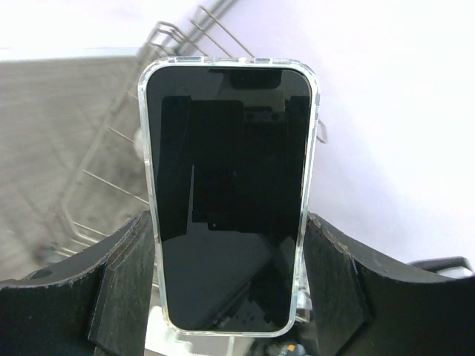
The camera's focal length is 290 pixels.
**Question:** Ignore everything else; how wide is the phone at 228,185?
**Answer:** My estimate is 7.5 centimeters.

